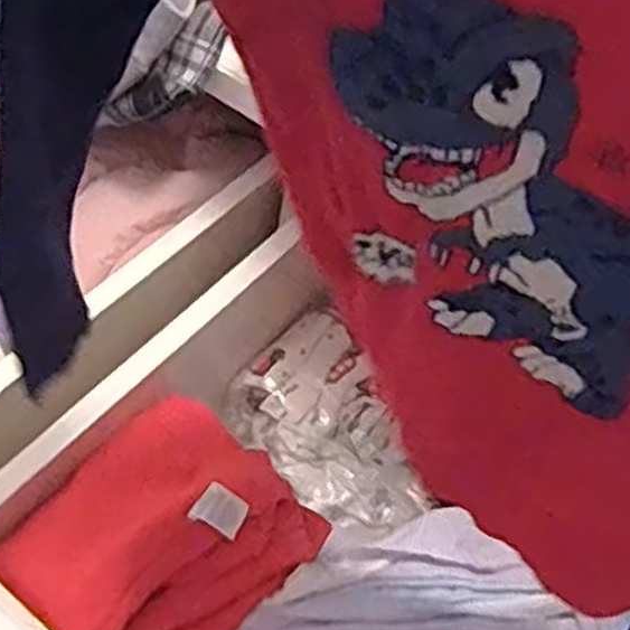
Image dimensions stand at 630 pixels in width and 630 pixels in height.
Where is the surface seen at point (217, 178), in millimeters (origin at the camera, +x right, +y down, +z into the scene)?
(-83, -115, 758)

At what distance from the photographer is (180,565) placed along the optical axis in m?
0.564

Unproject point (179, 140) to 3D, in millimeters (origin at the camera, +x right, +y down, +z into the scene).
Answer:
(-125, -159, 815)

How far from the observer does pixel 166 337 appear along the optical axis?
63.9 centimetres

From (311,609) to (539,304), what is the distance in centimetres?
28.2

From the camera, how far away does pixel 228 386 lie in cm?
76.4

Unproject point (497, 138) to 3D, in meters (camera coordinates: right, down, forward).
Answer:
(0.064, -0.063, 0.332)

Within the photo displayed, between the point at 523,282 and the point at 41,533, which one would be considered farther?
the point at 41,533

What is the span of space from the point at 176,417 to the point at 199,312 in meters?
0.081

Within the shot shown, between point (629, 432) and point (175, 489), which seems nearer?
point (629, 432)

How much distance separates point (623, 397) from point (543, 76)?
0.512 feet

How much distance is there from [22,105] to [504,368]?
239 mm

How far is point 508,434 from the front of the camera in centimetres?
44.5

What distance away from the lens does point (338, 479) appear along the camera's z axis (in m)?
0.742

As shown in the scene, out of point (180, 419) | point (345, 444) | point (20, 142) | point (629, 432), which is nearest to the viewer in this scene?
point (20, 142)

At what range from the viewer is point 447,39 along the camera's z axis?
307 mm

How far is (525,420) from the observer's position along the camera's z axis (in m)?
0.435

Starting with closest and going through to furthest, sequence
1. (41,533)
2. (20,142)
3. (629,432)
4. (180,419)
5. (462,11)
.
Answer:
(462,11) < (20,142) < (629,432) < (41,533) < (180,419)

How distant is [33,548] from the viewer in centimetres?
54.4

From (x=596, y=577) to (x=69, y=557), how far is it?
29.9 centimetres

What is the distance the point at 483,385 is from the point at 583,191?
0.404 ft

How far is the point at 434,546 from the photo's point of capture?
1.993 ft

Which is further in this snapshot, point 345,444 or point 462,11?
point 345,444
